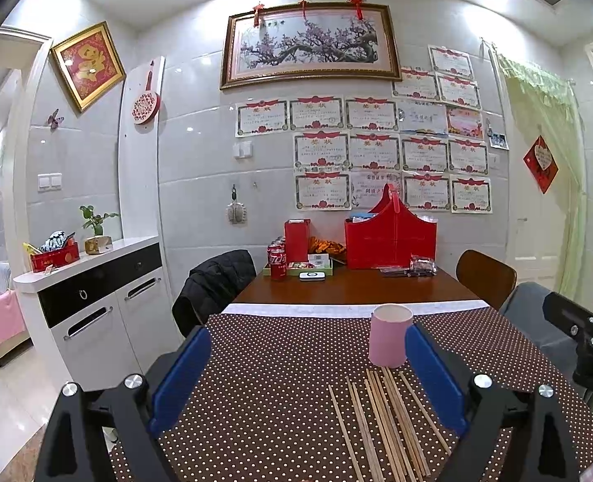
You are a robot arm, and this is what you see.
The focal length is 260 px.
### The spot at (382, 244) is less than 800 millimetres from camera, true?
no

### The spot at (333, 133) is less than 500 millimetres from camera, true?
no

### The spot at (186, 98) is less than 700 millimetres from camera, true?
no

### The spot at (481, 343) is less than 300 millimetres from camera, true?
no

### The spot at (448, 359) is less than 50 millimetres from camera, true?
no

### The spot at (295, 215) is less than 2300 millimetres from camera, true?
yes

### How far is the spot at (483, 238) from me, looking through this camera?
1160 millimetres

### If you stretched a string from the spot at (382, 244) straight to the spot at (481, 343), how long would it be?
648 millimetres

